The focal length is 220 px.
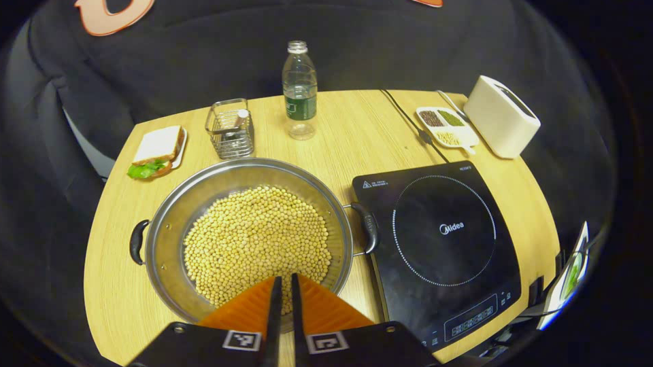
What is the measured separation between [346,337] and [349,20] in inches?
26.09

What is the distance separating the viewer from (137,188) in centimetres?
34.2

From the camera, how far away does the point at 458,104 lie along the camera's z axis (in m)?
0.629

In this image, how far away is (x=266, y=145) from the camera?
41.9 cm

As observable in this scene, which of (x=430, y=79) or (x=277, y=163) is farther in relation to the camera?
(x=430, y=79)

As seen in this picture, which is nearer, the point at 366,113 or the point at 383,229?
the point at 383,229

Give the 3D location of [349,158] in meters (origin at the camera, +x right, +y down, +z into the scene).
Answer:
(0.044, -0.053, 0.411)

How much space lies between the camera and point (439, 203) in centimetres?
30.4

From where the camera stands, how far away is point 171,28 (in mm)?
298

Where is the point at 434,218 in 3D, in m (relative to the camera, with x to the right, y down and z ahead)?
(0.159, 0.057, 0.287)

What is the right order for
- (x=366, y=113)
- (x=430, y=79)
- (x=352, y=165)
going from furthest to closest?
(x=430, y=79)
(x=366, y=113)
(x=352, y=165)

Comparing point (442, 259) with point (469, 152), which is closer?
point (442, 259)

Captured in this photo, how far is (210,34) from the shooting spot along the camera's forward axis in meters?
0.365

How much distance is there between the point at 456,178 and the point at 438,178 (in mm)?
41

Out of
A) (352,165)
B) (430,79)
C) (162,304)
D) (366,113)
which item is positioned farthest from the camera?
(430,79)

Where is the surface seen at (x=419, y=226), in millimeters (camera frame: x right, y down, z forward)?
(131, 67, 279)

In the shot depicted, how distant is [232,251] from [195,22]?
1.928 feet

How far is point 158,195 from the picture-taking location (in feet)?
1.112

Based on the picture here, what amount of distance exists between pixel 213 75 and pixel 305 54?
35.7cm

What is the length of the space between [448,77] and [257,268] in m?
0.890

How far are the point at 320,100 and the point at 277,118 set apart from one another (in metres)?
0.139

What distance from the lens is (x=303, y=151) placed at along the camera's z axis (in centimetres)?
41.3

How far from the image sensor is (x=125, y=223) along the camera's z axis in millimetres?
290
